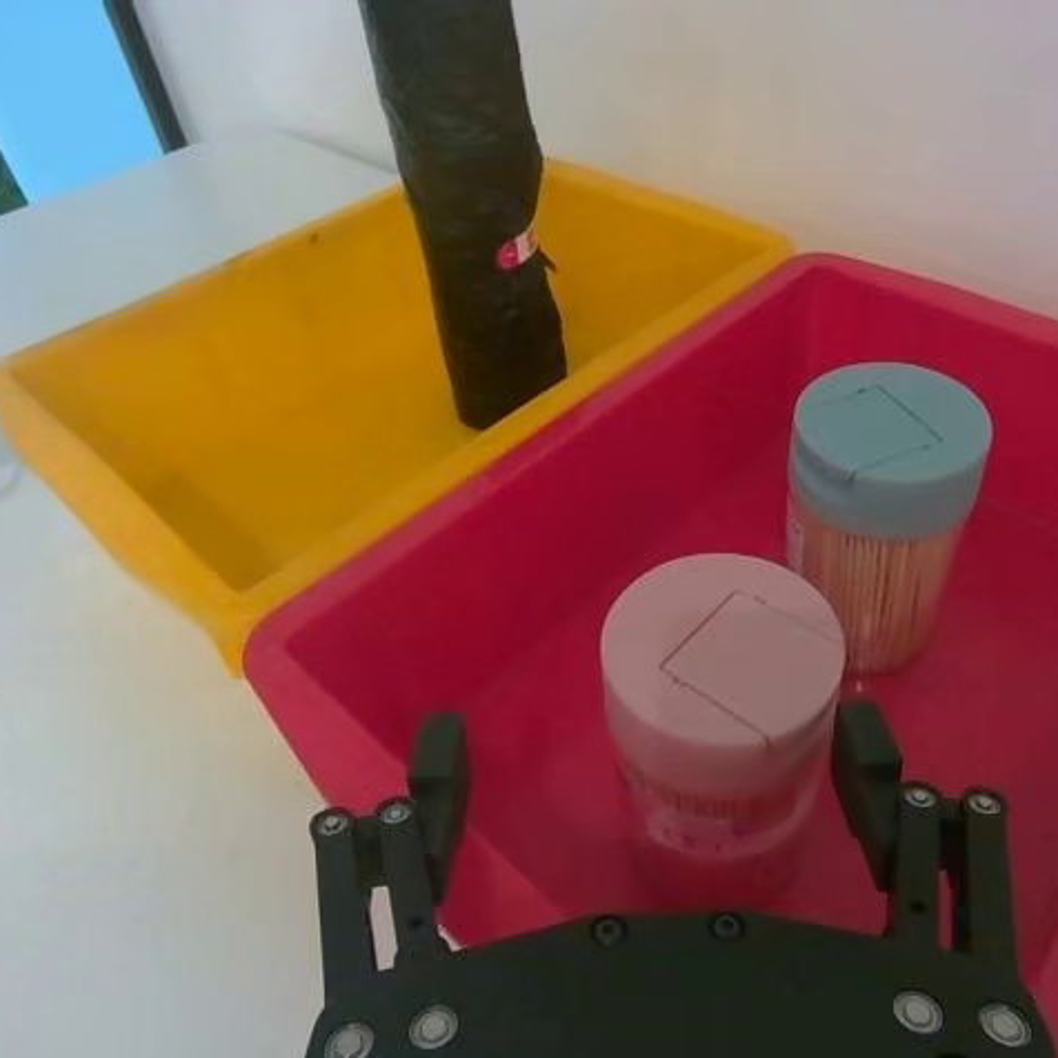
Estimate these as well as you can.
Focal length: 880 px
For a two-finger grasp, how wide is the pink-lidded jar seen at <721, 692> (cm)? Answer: approx. 4.6 cm
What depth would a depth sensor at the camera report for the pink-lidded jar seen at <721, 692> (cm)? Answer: approx. 17.2 cm
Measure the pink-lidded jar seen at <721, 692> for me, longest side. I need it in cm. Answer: approx. 6.6 cm
